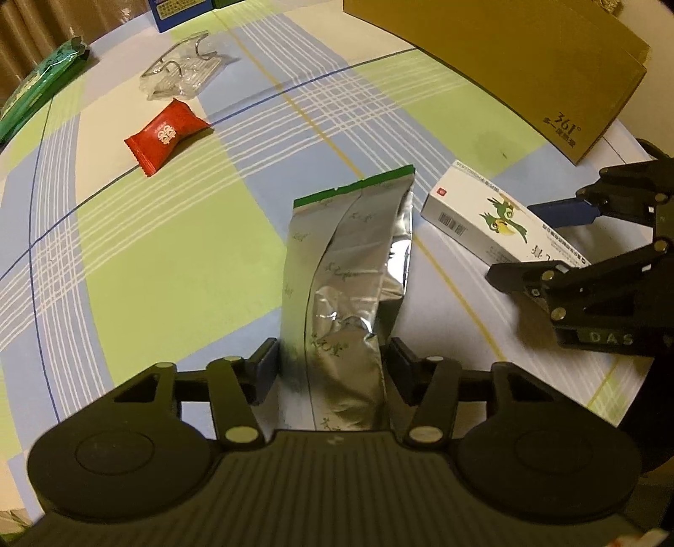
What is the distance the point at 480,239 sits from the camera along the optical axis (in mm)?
166

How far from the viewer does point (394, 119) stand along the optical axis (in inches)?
8.48

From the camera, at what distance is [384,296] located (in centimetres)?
11.9

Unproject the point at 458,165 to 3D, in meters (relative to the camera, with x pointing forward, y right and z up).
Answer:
(0.179, 0.077, 0.065)

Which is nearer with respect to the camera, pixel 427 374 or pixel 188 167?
pixel 427 374

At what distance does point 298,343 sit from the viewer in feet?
0.396

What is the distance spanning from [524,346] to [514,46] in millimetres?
236

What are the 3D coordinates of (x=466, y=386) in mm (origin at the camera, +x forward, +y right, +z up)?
(88, 41, -37)

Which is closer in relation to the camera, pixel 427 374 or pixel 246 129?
pixel 427 374

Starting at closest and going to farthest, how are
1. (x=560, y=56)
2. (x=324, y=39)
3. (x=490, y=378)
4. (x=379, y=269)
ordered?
(x=490, y=378) → (x=379, y=269) → (x=560, y=56) → (x=324, y=39)

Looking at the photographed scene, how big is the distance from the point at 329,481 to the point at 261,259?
0.141 meters

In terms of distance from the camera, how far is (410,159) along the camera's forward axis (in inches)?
7.91

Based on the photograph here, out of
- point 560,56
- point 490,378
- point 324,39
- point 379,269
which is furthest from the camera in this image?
point 324,39

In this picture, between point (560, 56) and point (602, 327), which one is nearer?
point (602, 327)

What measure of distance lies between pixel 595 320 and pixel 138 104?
376 millimetres

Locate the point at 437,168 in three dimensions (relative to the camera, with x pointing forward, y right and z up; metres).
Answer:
(0.198, 0.069, 0.068)

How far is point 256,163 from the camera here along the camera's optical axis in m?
0.200

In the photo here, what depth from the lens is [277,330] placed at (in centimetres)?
16.2

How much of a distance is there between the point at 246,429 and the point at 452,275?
0.144 metres

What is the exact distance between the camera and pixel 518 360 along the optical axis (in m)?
0.154

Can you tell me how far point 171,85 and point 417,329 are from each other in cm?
29.5

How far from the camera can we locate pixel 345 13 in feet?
0.942

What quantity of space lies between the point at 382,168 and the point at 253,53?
0.637 ft
